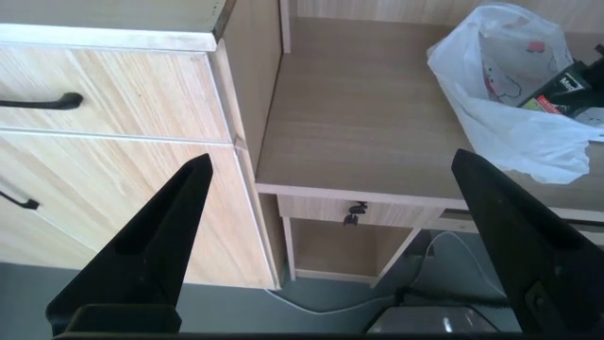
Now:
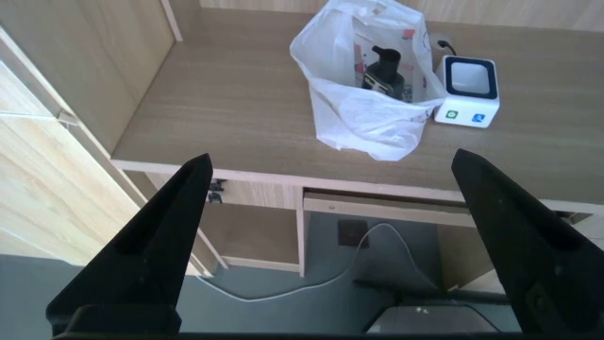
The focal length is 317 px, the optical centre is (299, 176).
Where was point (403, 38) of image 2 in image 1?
[528, 50]
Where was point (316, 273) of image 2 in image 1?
[385, 284]
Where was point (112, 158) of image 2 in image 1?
[257, 181]
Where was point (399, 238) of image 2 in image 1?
[465, 247]
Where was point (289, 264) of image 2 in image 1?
[364, 277]
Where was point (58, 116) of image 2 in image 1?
[235, 142]
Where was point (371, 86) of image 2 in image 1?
[531, 106]
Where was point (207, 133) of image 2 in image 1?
[348, 154]
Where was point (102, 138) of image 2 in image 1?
[252, 161]
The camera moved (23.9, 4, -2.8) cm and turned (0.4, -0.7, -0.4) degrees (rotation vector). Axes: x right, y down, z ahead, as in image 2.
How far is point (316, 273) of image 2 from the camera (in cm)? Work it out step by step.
In image 1: (385, 284)
Lens distortion: small
Corrected for the turn = (385, 284) rotated by (-0.4, 0.7, 0.4) degrees = (389, 287)
Disparity in x = 389 − 316 = 73 px
Pixels from centre = 389 − 299 = 90 px
Depth = (focal length × move right − pixels from centre × move ahead) / disparity = (317 × 23.9 − 90 × (-2.8)) / 73 = (7576.3 − (-252)) / 73 = 7828.3 / 73 = 107.2 cm
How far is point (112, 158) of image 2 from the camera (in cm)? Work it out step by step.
In image 1: (257, 181)
Lens distortion: small
Corrected for the turn = (257, 181) rotated by (-0.4, 0.7, 0.4) degrees = (261, 183)
Disparity in x = 261 − 112 = 149 px
Pixels from centre = 261 − 299 = -38 px
Depth = (focal length × move right − pixels from centre × move ahead) / disparity = (317 × 23.9 − (-38) × (-2.8)) / 149 = (7576.3 − 106.4) / 149 = 7469.9 / 149 = 50.1 cm
